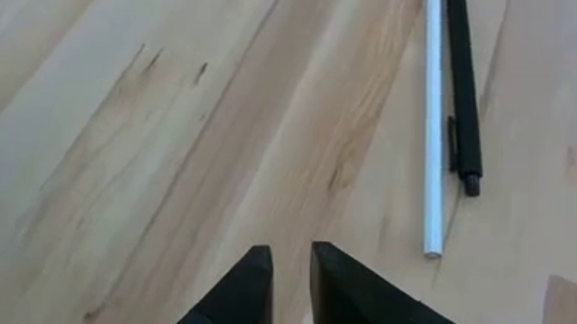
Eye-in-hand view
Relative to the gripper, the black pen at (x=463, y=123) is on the right.
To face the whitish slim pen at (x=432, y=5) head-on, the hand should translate 10 cm right and 5 cm up.
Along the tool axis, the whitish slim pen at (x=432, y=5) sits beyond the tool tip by 20 cm.
